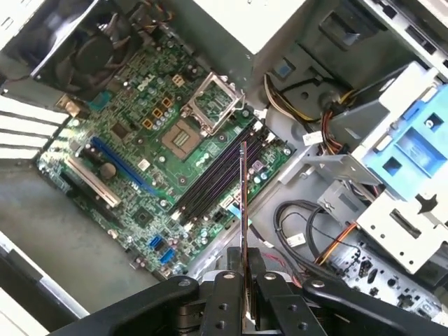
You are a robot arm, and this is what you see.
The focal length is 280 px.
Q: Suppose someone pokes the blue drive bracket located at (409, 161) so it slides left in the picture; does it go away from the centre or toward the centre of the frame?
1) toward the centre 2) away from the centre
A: 1)
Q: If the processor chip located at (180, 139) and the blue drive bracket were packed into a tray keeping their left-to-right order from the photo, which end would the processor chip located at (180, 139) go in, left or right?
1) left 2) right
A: 1)
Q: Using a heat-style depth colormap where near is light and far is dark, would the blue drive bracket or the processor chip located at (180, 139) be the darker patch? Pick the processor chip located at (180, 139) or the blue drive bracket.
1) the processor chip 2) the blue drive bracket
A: 1)
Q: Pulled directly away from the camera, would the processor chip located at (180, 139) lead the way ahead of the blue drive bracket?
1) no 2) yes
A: 2)
